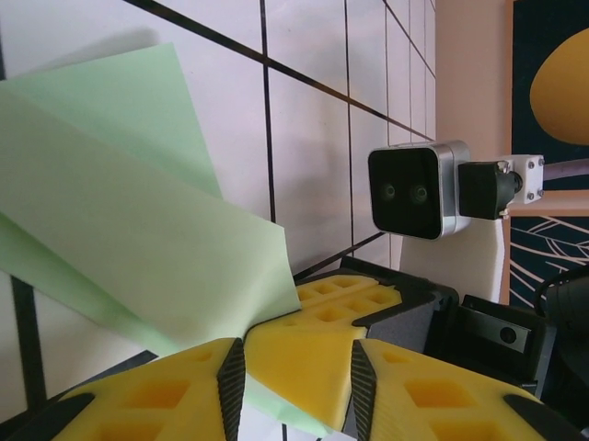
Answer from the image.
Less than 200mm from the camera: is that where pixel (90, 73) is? Yes
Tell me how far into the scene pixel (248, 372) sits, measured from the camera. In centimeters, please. 12.1cm
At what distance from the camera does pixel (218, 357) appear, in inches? 3.1in
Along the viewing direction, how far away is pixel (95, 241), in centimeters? 8.8cm
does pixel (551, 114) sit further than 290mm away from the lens Yes
